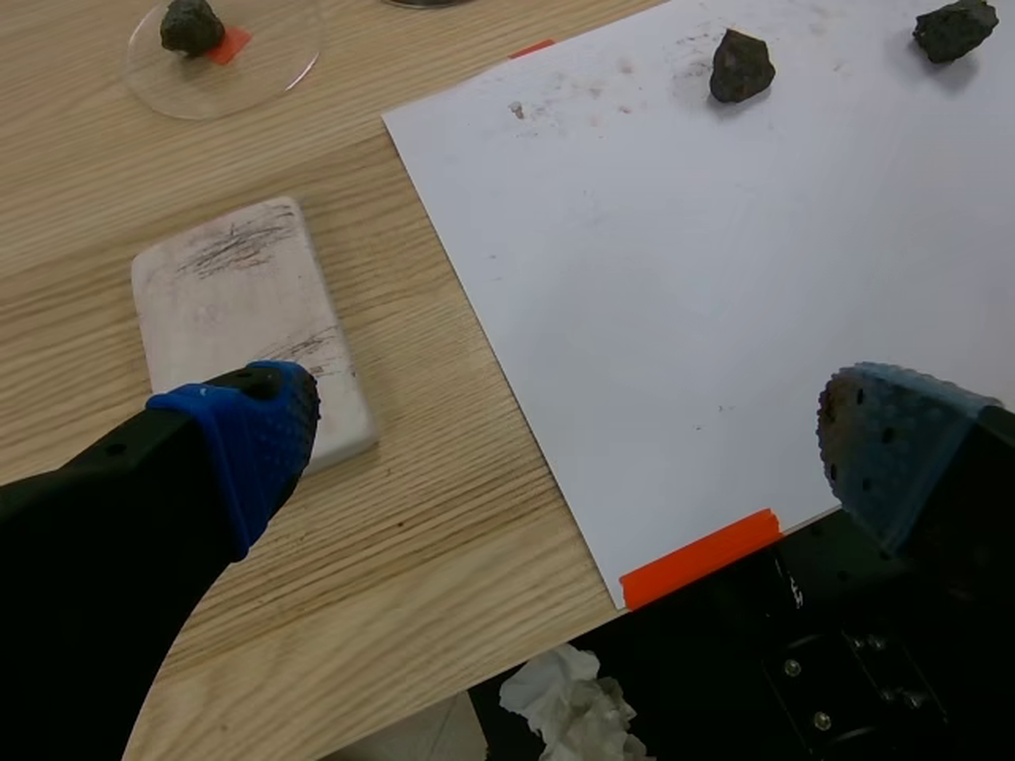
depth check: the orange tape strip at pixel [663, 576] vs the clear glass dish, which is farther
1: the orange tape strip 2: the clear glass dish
2: the clear glass dish
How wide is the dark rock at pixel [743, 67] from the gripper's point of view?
0.024 meters
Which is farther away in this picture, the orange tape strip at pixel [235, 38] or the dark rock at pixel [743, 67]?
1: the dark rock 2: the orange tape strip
2: the orange tape strip
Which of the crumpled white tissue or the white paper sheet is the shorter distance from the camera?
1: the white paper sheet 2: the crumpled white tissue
2: the crumpled white tissue
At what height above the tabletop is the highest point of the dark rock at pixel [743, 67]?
0.017 meters
